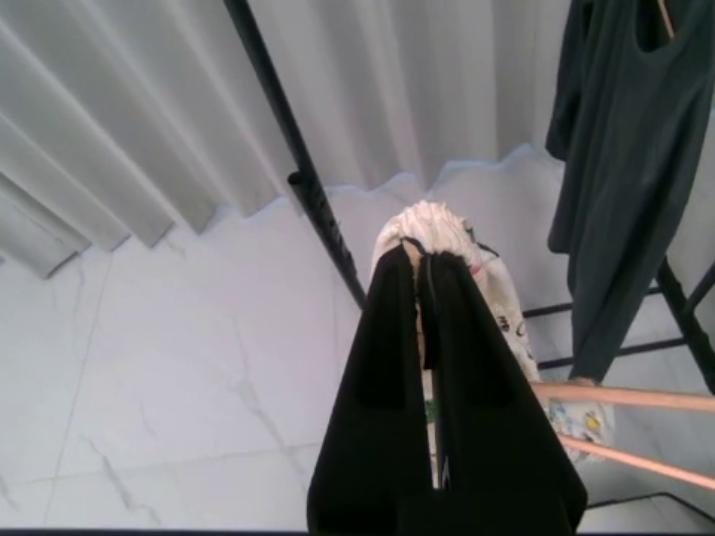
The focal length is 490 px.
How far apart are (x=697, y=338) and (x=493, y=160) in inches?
29.82

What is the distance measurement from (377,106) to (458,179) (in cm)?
36.2

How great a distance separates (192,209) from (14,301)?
0.738 meters

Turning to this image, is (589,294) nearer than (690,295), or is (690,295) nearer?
(589,294)

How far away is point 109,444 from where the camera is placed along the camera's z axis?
52.97 inches

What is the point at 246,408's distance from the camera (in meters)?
1.310

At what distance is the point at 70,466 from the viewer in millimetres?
1338

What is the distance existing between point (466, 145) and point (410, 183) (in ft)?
0.710

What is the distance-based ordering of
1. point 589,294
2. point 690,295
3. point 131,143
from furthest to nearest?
point 131,143
point 690,295
point 589,294

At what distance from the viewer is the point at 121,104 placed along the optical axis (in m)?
1.267

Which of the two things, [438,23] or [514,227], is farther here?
[514,227]

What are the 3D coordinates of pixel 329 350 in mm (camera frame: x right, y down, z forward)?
(-74, 229, 1341)

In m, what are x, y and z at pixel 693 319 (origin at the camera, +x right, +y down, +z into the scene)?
(0.811, 0.124, 1.123)

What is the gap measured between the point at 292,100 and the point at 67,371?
107.7cm

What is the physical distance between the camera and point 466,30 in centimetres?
117.0

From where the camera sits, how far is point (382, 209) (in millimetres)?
1562

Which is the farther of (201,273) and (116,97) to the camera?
(201,273)

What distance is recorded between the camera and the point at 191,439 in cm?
129.7

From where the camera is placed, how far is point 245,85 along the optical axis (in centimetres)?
125.4

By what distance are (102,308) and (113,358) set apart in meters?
0.202

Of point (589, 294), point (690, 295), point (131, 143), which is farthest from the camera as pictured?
point (131, 143)

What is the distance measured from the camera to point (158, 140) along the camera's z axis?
1.398 m

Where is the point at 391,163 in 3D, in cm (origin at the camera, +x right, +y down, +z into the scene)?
(11.0, -33.9, 155.8)
